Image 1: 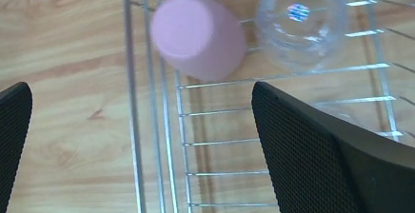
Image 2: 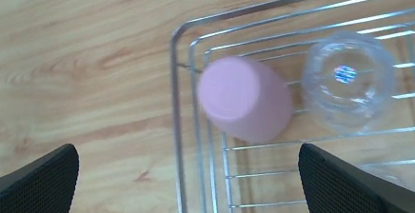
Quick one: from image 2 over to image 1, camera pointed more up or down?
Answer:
down
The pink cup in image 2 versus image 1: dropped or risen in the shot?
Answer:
dropped
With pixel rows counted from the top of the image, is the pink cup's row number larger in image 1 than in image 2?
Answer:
no
